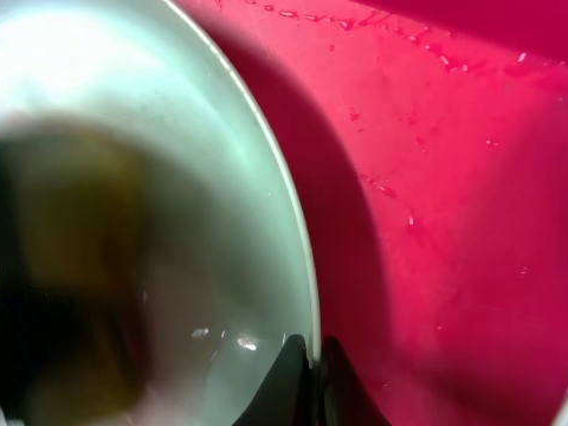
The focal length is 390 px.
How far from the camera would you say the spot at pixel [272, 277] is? 105 mm.
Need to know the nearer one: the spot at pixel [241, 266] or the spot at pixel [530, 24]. The spot at pixel [530, 24].
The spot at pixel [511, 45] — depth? 78 mm.
